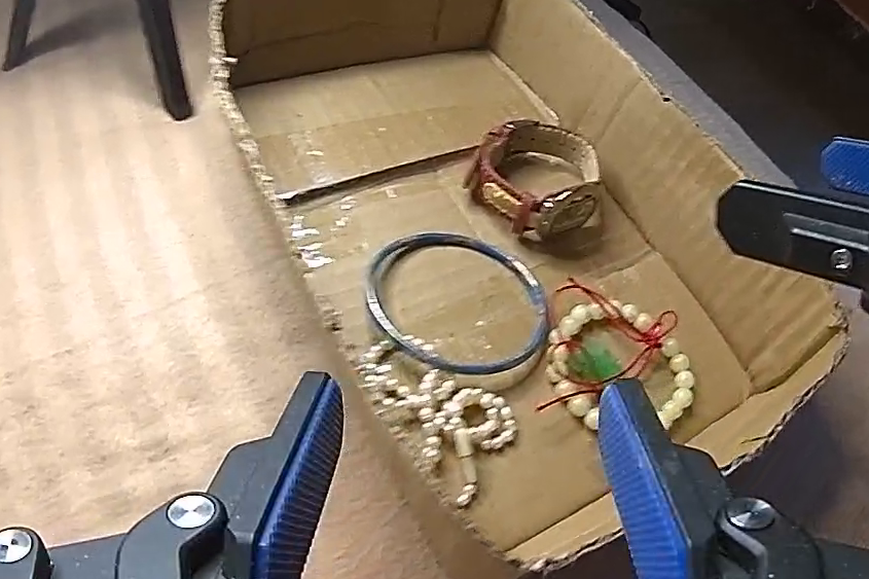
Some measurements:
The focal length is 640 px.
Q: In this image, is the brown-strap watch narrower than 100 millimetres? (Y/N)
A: Y
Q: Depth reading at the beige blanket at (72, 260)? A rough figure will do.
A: 219 millimetres
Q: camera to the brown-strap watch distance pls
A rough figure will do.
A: 258 millimetres
